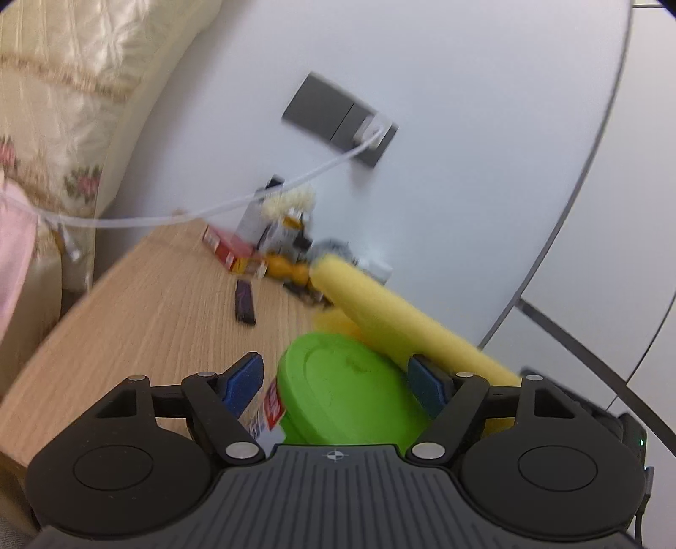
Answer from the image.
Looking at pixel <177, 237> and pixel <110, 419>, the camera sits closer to pixel <110, 419>.
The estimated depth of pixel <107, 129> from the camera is 0.272 m.
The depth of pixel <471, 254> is 0.593 m.
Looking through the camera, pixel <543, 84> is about 0.468 m away.
